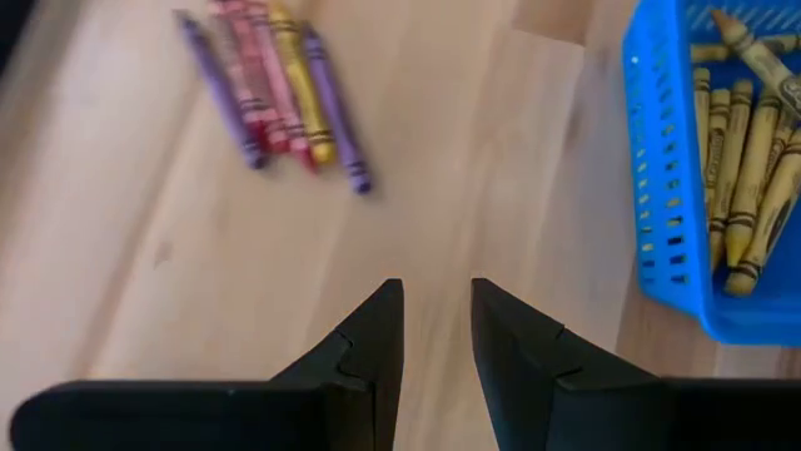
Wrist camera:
Is the yellow crayon at column 744, row 87 to the left or right of the purple crayon at column 352, row 158 in the image? Format: JSON -> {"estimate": "right"}
If the robot moves its gripper to the left, does the gripper head toward the red crayon at column 240, row 23? Format: JSON -> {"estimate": true}
to avoid bumping into the blue basket at column 757, row 320, should the gripper go left or right? Format: JSON -> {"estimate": "left"}
Tell me if the purple crayon at column 352, row 158 is up or down from the blue basket at column 757, row 320 in this photo. Format: JSON -> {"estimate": "up"}
